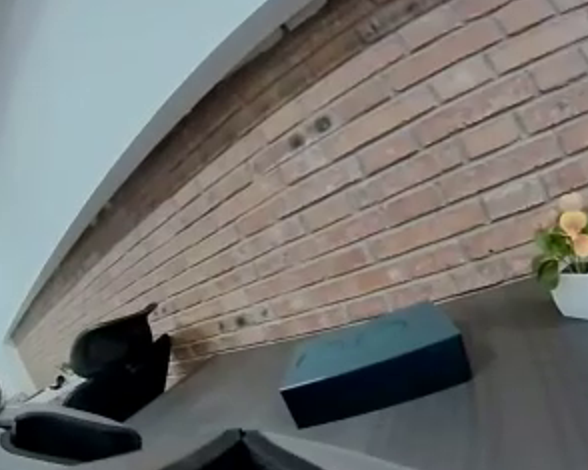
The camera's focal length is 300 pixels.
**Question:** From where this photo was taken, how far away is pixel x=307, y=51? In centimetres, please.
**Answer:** 62.4 cm.

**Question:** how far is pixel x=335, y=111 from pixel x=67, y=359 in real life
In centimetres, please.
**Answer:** 231.5 cm.

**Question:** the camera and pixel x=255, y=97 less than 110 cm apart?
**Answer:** Yes.

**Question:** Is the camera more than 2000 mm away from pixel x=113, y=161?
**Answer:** No.

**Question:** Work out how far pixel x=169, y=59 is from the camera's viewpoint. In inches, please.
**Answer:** 24.8 in.

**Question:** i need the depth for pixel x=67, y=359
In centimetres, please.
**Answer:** 169.5 cm.

